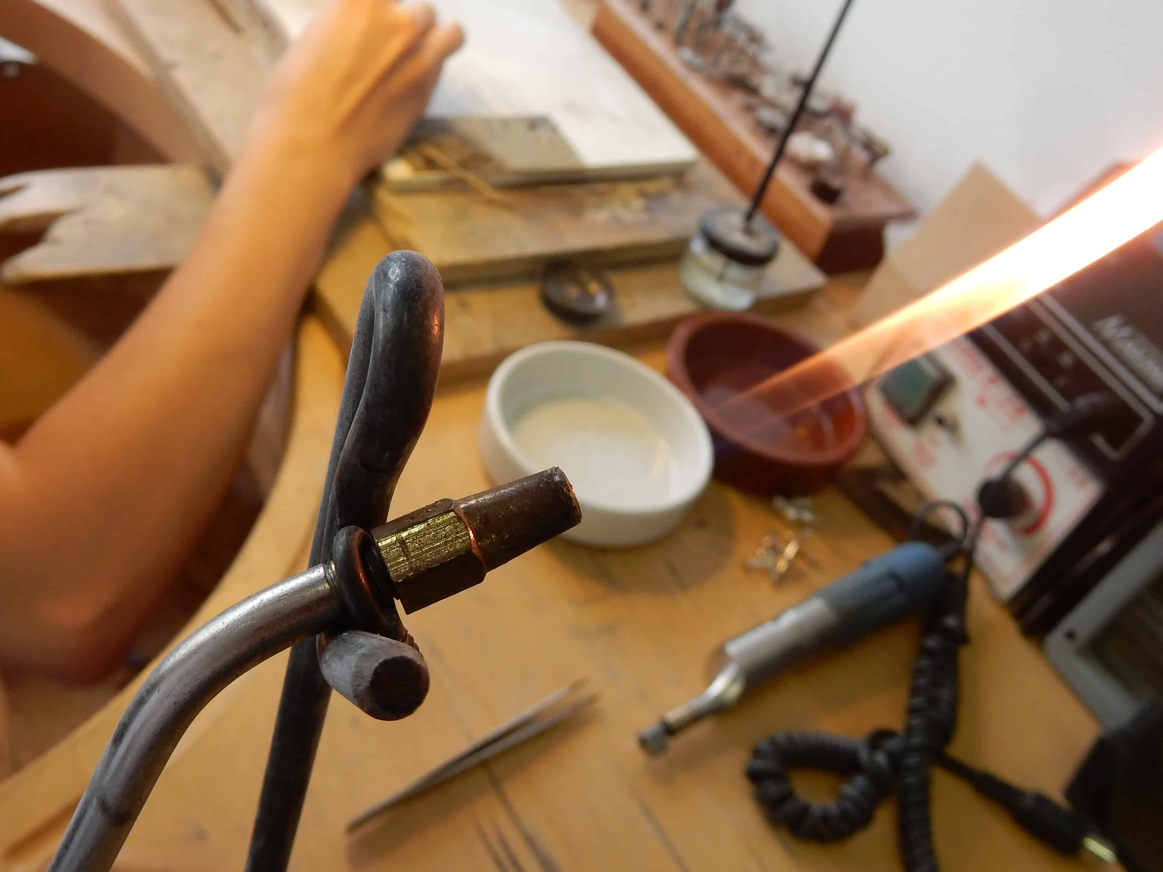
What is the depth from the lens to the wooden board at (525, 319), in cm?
57.4
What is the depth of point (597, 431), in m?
0.518
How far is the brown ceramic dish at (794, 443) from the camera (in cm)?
57.9
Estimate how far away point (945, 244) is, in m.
0.622
